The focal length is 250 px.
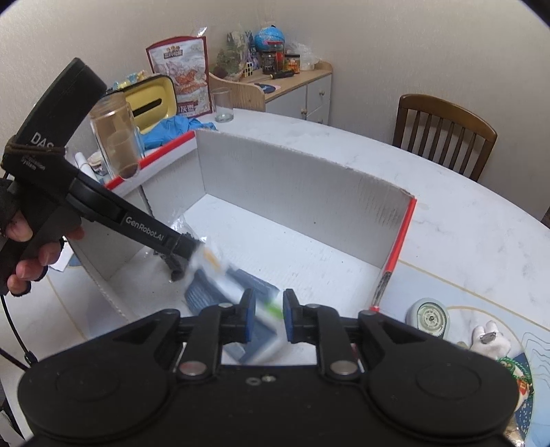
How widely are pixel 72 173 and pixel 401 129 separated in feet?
3.571

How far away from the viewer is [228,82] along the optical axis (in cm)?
61.4

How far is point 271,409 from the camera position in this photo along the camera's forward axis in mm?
44

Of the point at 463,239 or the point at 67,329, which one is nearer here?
the point at 67,329

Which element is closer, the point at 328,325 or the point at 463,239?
the point at 328,325

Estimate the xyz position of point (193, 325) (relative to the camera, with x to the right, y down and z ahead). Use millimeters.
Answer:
(-27, 32, 83)

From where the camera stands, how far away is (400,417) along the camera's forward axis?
0.036 metres

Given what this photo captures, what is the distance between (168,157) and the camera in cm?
28.3

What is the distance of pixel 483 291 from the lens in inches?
9.49

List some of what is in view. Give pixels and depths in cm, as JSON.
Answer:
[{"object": "snack bag", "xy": [182, 72], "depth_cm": 52.0}, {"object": "yellow tin", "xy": [151, 100], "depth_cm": 49.5}]

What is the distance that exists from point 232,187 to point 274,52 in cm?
79.9

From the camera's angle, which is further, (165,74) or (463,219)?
(165,74)

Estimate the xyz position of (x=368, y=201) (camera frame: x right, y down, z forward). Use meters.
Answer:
(0.094, -0.032, 0.231)

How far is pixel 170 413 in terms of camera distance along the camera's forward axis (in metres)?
0.040

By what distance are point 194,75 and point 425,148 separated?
0.956m

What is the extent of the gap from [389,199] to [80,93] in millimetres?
250

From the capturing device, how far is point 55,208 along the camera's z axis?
12.1cm

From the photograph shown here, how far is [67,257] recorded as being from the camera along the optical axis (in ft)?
0.974
